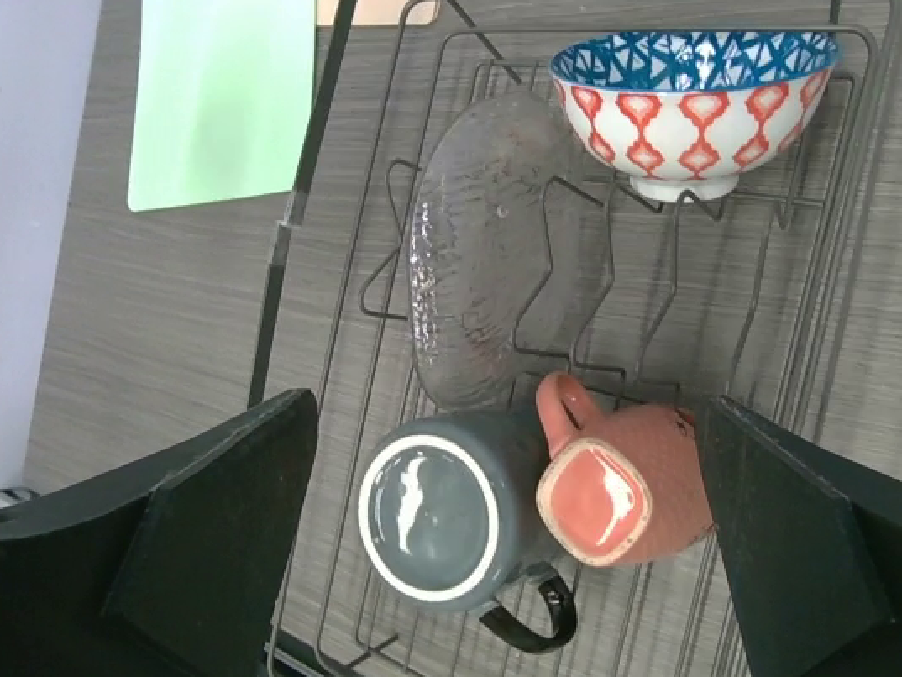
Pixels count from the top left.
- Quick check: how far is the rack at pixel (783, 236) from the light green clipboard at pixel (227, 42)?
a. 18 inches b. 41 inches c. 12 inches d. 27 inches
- a
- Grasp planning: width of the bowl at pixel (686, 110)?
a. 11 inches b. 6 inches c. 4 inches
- c
